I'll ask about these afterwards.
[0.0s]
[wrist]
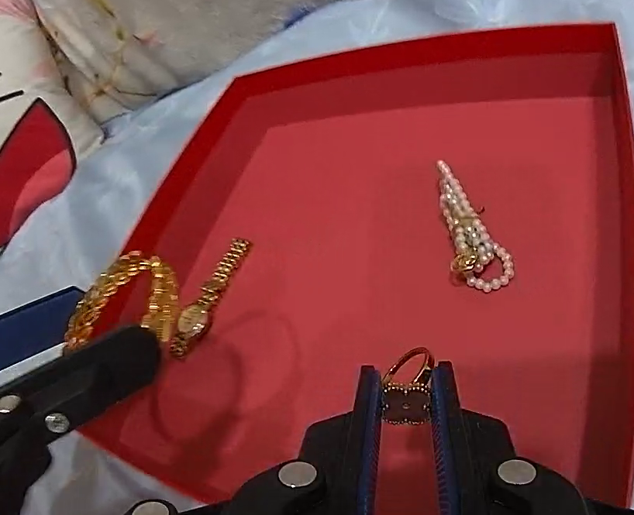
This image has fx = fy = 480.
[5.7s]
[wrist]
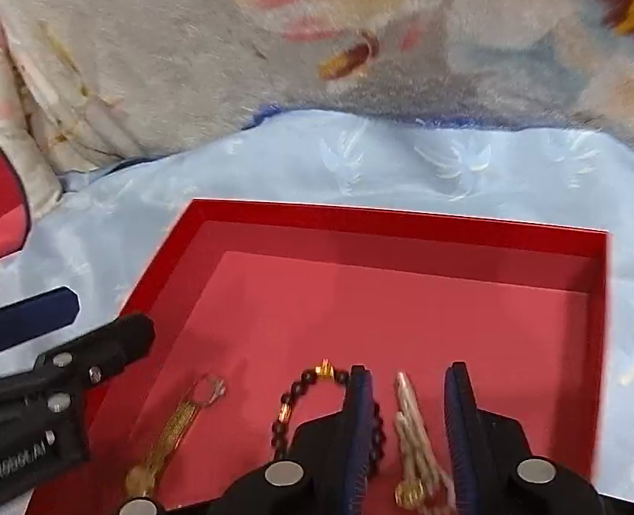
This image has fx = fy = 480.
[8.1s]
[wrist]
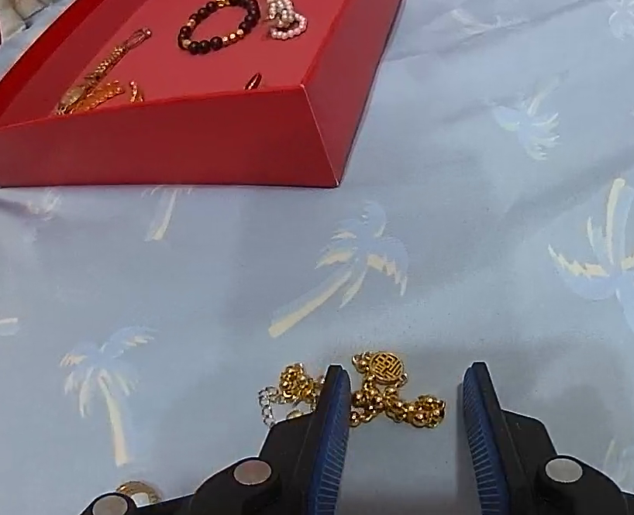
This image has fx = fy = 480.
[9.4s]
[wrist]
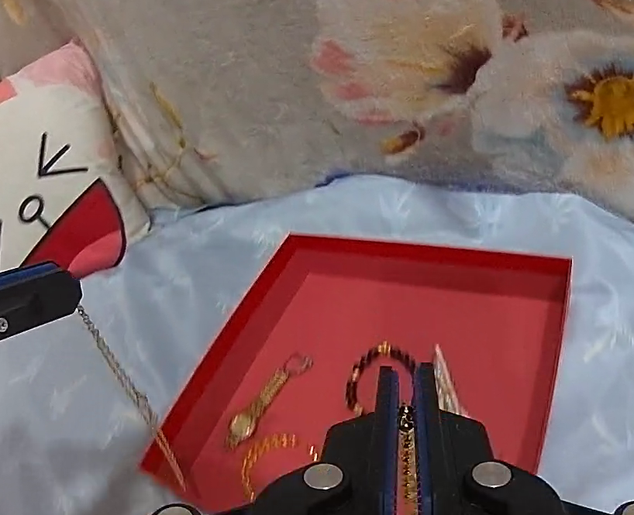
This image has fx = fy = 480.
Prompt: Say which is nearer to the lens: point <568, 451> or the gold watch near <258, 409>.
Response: Point <568, 451> is the nearer one.

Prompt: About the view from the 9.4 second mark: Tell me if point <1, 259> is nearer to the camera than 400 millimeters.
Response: nope

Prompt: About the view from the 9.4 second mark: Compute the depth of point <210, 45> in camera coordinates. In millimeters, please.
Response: 449 millimeters from the camera.

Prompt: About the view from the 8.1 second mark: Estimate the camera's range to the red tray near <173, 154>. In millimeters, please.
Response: That's 189 millimeters.

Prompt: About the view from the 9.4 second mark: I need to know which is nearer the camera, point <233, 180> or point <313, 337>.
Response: Point <313, 337> sits closer.

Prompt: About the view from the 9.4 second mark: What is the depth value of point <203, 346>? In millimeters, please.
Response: Depth: 438 millimeters.

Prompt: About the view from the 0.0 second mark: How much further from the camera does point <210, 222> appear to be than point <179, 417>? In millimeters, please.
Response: Approximately 72 millimeters.

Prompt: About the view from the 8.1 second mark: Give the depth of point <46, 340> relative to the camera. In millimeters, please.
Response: Estimated at 171 millimeters.

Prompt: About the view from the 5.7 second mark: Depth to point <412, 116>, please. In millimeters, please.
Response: Roughly 316 millimeters from the viewpoint.

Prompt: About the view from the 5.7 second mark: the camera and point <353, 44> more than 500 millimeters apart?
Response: nope

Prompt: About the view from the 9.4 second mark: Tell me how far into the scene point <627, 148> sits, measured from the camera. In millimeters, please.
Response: 317 millimeters from the camera.

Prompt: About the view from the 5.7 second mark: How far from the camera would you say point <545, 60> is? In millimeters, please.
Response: 235 millimeters.

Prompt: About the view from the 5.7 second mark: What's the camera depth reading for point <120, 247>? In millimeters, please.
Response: 382 millimeters, roughly.

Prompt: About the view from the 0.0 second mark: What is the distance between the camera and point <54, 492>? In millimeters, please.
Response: Maybe 229 millimeters.

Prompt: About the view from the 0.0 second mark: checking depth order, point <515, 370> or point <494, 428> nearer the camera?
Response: Point <494, 428>, I think.

